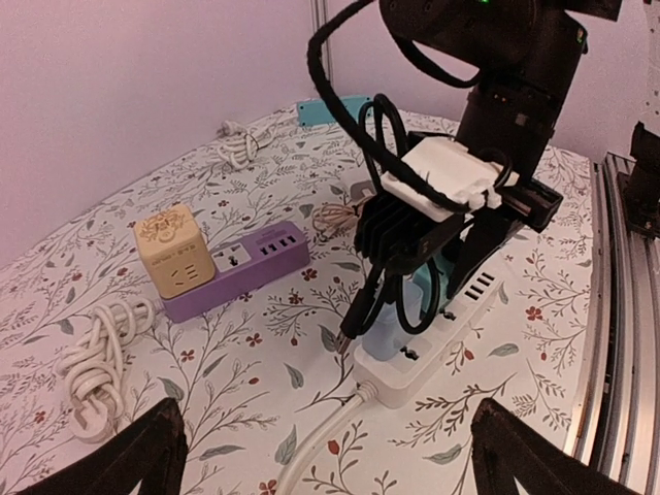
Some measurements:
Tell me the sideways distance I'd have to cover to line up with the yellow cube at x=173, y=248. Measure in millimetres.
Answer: left by 126
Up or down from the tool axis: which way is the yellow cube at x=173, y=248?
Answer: down
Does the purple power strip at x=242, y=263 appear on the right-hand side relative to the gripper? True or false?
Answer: False.
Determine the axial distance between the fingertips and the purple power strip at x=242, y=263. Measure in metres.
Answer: 0.231
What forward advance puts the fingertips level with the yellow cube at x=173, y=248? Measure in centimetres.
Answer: 17.9
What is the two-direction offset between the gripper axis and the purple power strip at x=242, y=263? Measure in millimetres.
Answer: left by 82 and down by 71
